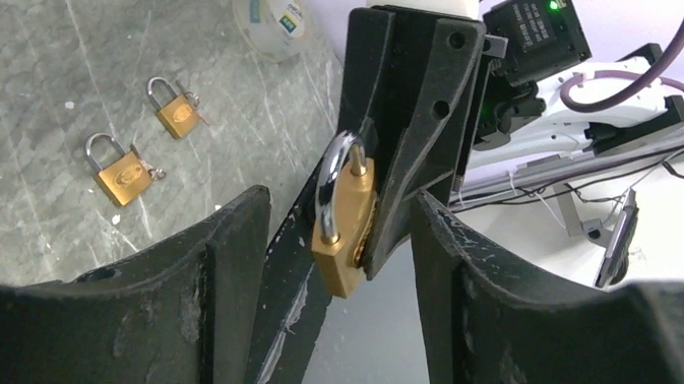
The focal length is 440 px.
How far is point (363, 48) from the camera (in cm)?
21.4
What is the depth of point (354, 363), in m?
0.542
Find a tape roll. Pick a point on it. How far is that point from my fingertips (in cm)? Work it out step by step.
Where the fingertips would meet: at (339, 194), depth ≈ 14.9 cm
Tape roll: at (267, 16), depth ≈ 54.8 cm
Forward = object depth - fingertip depth = 54.8 - 14.9 = 39.9 cm
Right of the fingertips ≈ -10.6 cm
Down from the fingertips ≈ -17.5 cm
Total distance = √(forward² + right² + down²) = √(39.9² + (-10.6)² + (-17.5)²) = 44.8 cm
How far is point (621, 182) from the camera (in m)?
0.847
